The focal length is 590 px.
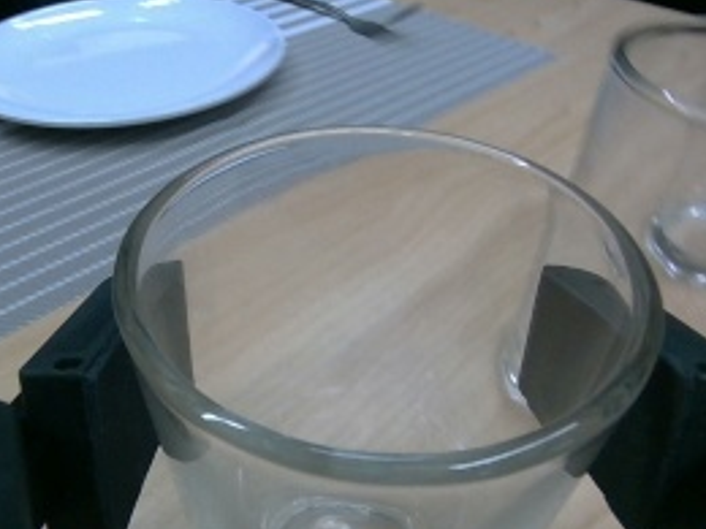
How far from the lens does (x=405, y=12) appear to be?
0.479 meters

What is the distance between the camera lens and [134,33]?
0.406m

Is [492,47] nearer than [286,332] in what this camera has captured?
No

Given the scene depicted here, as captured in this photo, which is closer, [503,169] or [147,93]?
[503,169]

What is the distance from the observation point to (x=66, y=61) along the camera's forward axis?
372 mm

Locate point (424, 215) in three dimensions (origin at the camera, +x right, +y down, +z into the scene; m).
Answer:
(0.014, -0.010, 0.121)

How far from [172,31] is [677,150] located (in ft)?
1.211

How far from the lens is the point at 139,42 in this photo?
0.398 meters

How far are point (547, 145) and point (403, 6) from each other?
22.4cm

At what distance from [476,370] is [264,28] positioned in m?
0.332

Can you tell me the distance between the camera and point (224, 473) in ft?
0.208

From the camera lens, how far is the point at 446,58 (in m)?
0.415

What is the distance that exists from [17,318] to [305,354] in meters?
0.132

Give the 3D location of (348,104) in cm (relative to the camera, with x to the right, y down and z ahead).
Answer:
(-0.3, -9.5, 35.5)

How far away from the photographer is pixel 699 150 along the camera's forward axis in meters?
0.129

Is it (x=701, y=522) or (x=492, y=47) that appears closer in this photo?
(x=701, y=522)

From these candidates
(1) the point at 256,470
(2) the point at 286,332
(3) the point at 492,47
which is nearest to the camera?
(1) the point at 256,470

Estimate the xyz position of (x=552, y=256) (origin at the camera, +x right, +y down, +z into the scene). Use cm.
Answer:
(3.2, -0.1, 10.0)

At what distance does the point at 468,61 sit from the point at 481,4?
123 millimetres

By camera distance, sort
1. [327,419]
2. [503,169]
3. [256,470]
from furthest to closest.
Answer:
[327,419], [503,169], [256,470]

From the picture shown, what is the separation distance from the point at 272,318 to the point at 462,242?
0.148 ft

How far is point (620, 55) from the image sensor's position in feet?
0.473

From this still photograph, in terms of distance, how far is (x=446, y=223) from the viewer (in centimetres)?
12.0
